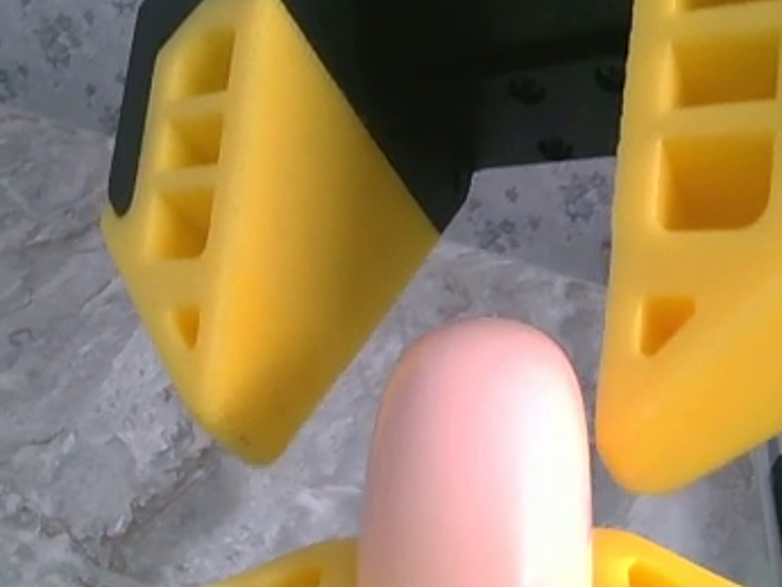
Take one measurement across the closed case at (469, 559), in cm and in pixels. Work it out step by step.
True span ~ 1.9 cm
Edge pixels: (359, 559), (592, 559)
Span in the image = 592 - 359 = 233 px
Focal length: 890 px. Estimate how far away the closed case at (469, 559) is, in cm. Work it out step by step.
Depth = focal length * true span / span in the image = 890 * 1.9 / 233 = 7.3 cm
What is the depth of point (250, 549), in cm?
42.0
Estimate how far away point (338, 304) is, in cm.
13.3
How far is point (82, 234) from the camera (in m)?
0.59
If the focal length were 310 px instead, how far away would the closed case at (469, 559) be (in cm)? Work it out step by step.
Depth = focal length * true span / span in the image = 310 * 1.9 / 233 = 2.5 cm
